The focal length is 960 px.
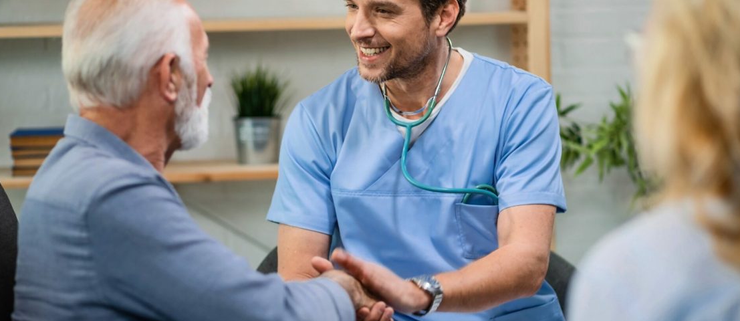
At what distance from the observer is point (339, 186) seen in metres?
1.83

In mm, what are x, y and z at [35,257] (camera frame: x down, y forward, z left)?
(121, 1204, 416)

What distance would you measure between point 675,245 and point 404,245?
1010 mm

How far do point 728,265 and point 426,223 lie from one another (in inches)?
40.3

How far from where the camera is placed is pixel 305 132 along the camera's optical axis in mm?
1897

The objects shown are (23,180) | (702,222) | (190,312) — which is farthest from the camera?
(23,180)

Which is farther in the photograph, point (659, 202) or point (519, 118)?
point (519, 118)

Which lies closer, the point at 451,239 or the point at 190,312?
the point at 190,312

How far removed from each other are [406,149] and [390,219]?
13cm

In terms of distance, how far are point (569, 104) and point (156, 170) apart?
214 cm

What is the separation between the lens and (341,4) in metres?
3.17

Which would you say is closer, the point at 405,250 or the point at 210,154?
the point at 405,250

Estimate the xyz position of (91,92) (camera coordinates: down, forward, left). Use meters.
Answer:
(-0.09, 1.27, 0.37)

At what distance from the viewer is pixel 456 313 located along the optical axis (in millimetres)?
1729

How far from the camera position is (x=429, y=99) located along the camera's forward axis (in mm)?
1861

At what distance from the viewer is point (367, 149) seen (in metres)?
1.84

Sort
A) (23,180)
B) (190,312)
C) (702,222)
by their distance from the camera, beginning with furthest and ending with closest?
(23,180)
(190,312)
(702,222)

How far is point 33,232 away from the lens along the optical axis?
121 cm

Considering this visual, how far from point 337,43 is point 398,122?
1408 millimetres

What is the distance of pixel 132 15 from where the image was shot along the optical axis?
4.11 ft

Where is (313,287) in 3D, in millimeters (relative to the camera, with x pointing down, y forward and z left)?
(177, 1344, 79)

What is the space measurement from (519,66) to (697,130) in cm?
238

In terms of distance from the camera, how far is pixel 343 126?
6.21 feet
